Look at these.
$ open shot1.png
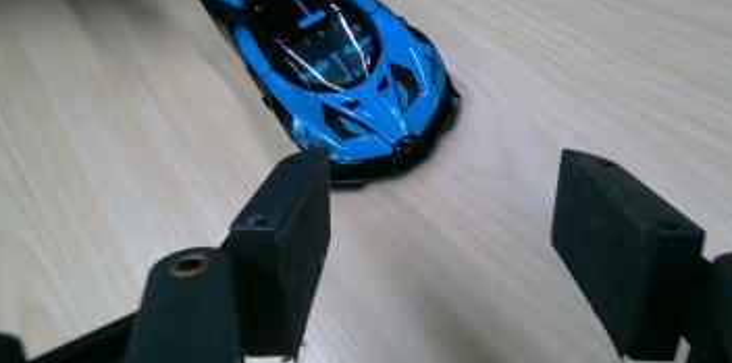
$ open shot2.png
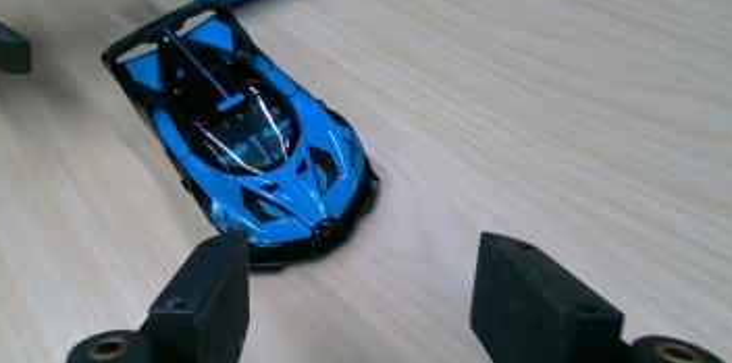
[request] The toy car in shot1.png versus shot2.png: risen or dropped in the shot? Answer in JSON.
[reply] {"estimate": "risen"}
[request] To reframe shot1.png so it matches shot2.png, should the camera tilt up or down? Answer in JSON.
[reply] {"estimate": "up"}
